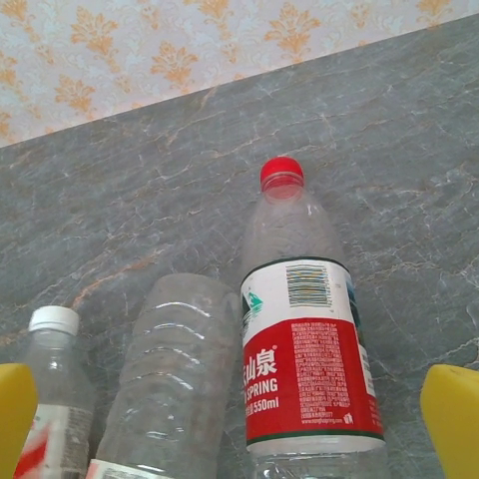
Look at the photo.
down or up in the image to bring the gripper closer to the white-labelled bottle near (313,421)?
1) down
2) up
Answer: 1
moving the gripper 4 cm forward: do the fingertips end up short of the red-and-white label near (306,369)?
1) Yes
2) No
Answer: 1
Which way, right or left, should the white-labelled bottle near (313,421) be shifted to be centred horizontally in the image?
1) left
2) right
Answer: 1
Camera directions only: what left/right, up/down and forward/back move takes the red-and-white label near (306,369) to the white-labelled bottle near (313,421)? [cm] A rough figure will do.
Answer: right: 0 cm, down: 2 cm, back: 1 cm
